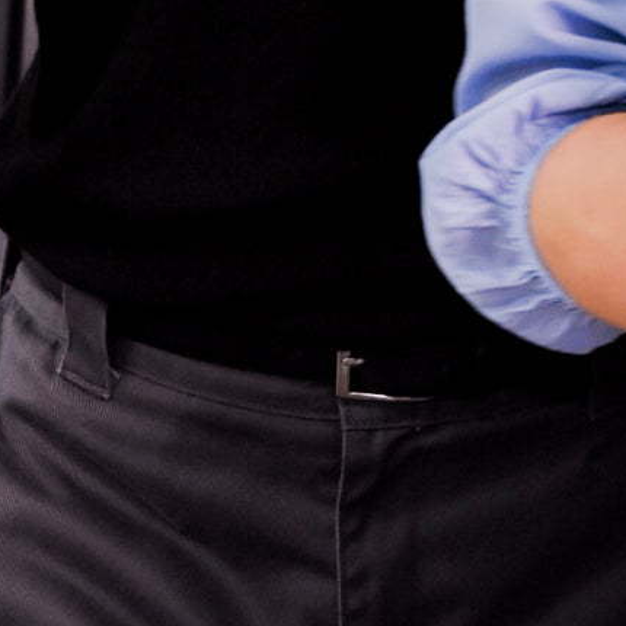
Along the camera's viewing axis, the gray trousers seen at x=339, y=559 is 44.1 inches out.
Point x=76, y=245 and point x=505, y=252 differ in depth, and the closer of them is point x=505, y=252.
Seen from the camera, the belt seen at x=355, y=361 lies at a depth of 43.2 inches.
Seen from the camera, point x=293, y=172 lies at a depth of 42.6 inches.
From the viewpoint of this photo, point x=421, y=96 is 42.4 inches away.
